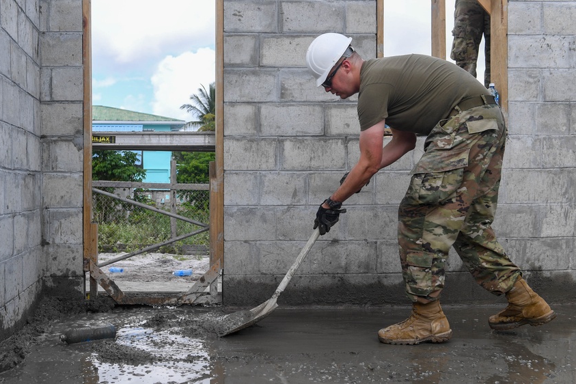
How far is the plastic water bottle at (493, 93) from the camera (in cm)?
374.8
